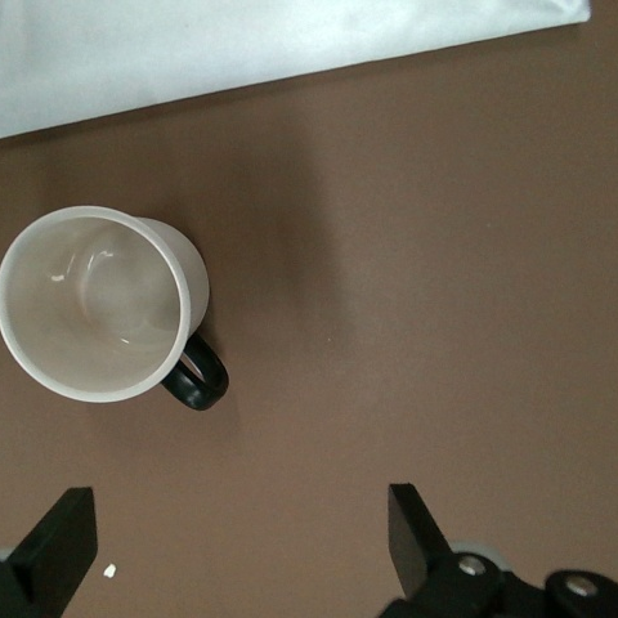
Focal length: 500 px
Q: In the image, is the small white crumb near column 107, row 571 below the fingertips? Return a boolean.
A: True
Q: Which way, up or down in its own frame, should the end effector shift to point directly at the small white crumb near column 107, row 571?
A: Down
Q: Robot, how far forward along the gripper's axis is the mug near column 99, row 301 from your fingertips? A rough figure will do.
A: About 17 cm
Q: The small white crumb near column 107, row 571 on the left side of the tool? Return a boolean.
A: True
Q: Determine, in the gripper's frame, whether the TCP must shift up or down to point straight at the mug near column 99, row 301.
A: Up
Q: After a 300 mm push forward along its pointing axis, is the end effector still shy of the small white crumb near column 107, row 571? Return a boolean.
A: False
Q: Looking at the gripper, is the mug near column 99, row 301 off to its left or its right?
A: Left
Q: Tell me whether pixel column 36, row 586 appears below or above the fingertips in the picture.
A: Below
